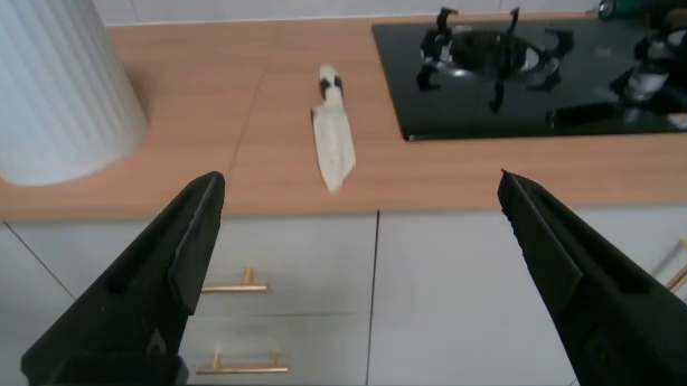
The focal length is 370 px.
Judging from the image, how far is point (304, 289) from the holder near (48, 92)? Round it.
34 cm
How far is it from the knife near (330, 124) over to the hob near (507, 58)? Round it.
32 cm
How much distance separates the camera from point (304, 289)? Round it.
48 cm
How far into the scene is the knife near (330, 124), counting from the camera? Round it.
43 cm
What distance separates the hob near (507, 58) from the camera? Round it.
56 cm
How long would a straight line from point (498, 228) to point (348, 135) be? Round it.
19 cm
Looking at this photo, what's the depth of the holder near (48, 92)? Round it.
32 cm
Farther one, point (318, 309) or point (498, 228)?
point (318, 309)
